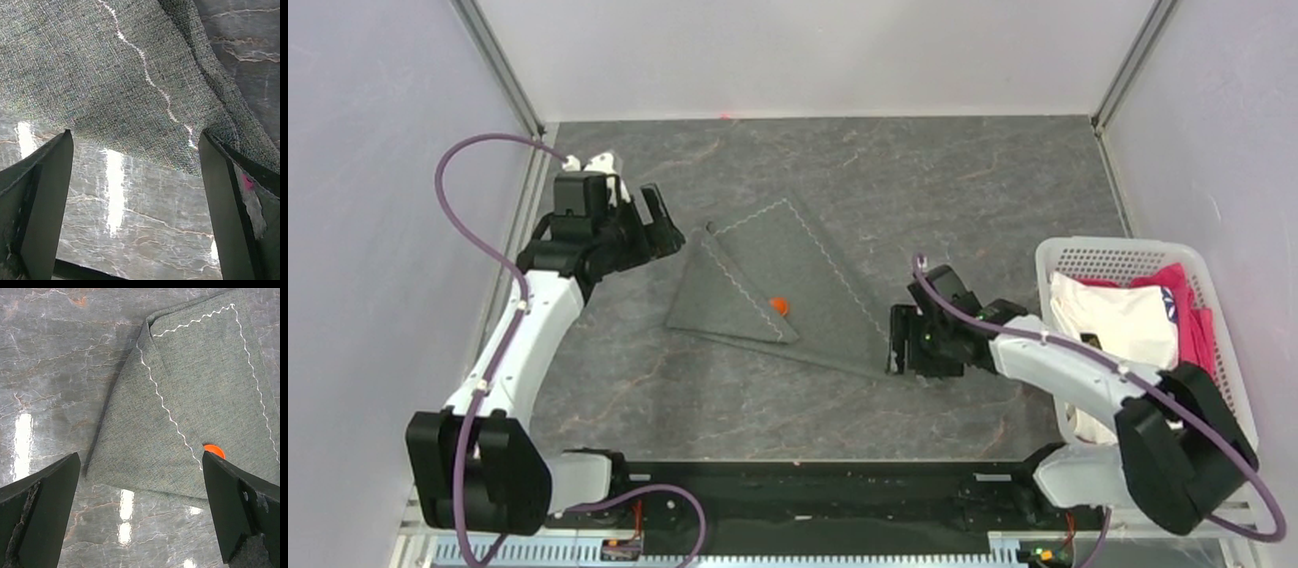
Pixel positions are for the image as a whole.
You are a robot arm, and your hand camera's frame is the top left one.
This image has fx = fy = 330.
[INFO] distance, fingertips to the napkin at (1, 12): 8.4 centimeters
